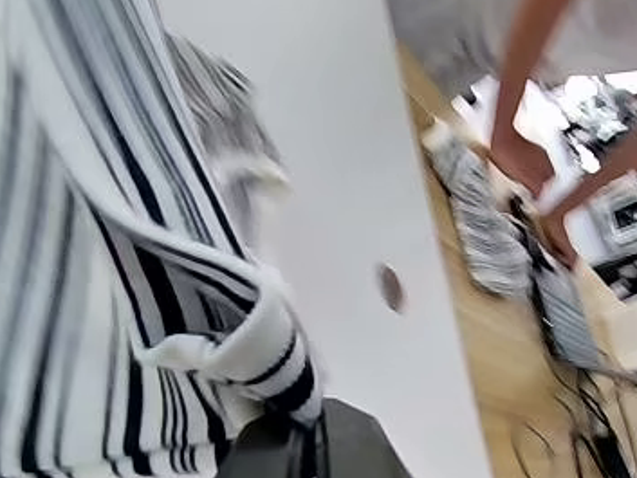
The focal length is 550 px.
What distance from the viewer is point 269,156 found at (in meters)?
0.38

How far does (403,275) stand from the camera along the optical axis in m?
0.47

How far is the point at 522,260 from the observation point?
74.8cm

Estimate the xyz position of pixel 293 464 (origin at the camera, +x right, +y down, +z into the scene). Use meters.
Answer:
(-0.004, 0.031, 0.072)

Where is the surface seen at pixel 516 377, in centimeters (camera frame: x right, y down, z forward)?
(23.0, 15.8, 60.8)

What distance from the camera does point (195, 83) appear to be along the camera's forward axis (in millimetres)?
344

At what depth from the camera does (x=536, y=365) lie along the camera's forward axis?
2.223 ft

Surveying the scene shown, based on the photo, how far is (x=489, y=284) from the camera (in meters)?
0.65

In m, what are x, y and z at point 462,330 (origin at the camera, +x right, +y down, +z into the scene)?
(0.150, 0.094, 0.555)

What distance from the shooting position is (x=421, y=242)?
20.80 inches

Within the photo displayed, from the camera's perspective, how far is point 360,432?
0.08 meters

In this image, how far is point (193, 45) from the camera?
0.36m
